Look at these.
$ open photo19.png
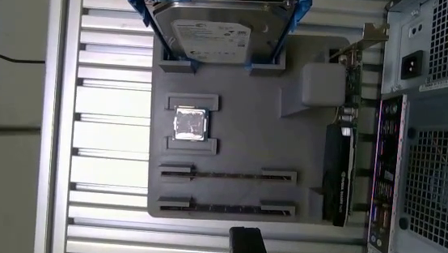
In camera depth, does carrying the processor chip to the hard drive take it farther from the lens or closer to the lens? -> Closer.
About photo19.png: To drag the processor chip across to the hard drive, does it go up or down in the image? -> Up.
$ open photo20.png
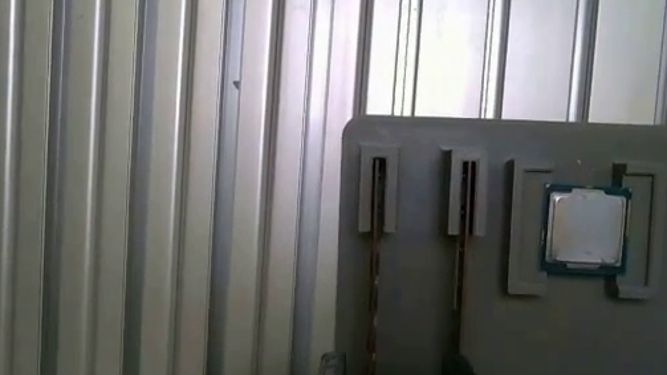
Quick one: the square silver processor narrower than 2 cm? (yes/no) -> No.
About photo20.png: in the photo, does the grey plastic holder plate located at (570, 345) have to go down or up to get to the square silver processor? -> Up.
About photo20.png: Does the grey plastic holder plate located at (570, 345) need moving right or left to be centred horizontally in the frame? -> Left.
